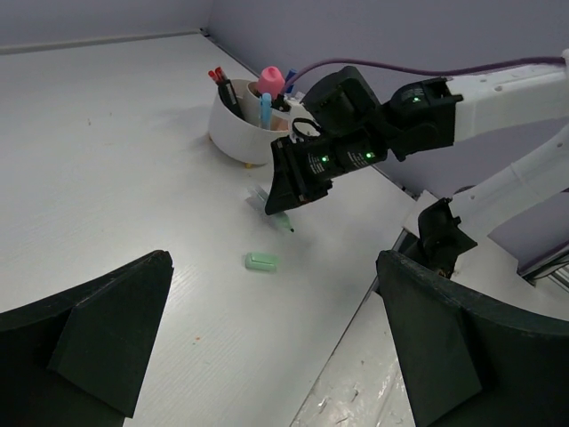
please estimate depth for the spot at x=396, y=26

28.3 in

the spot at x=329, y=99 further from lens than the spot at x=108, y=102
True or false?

False

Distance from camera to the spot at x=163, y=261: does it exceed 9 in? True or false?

False

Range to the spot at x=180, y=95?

27.3 in

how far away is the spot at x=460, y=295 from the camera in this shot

3.6 in

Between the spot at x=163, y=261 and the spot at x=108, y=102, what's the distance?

22.1 in

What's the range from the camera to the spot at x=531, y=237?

30.4 in

